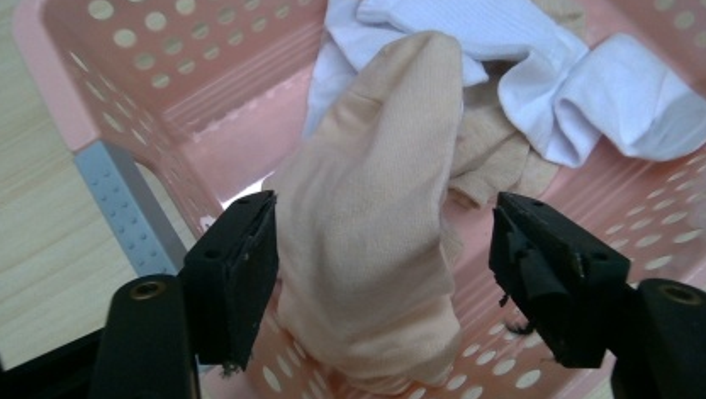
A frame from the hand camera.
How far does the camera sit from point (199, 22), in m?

roughly 0.176 m

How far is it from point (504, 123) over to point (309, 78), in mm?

roughly 110 mm

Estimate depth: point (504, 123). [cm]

roughly 18.3 cm

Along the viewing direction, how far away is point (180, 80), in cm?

roughly 19.5 cm

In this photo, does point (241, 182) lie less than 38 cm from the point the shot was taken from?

yes

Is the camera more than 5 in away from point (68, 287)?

yes

